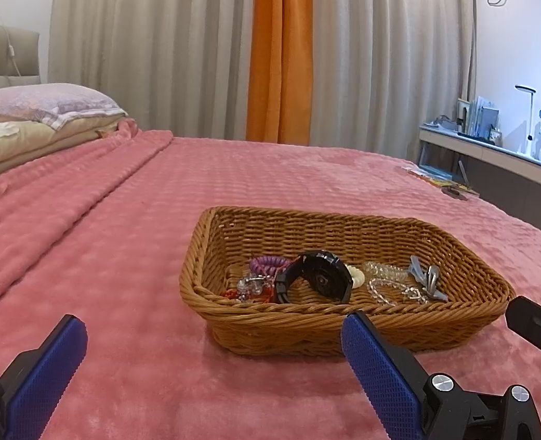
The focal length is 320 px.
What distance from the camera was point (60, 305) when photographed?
0.230 meters

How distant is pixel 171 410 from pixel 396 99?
2.338m

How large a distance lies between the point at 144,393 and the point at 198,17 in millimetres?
2061

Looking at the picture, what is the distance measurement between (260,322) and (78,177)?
578 millimetres

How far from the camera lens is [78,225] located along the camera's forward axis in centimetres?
38.9

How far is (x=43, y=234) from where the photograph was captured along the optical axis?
317 millimetres

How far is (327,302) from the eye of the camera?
0.847 ft

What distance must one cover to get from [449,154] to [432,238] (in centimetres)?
228.6

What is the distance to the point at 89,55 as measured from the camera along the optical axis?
1.668 metres

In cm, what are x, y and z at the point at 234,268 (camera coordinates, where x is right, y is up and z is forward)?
(-3.7, -5.1, 33.3)

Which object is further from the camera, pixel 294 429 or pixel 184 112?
pixel 184 112

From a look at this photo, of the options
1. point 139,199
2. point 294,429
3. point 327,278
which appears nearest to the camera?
point 294,429

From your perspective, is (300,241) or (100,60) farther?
(100,60)

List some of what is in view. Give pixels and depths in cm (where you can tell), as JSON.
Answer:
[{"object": "wicker basket", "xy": [311, 327], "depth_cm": 18.2}, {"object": "black watch", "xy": [319, 282], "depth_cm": 26.9}, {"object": "purple coil tie", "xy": [267, 263]}, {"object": "desk", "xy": [501, 154]}]

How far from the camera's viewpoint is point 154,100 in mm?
1839

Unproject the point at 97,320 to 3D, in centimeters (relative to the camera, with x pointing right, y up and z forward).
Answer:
(-14.0, -8.4, 22.6)

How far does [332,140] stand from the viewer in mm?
2099

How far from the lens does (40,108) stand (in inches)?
25.11
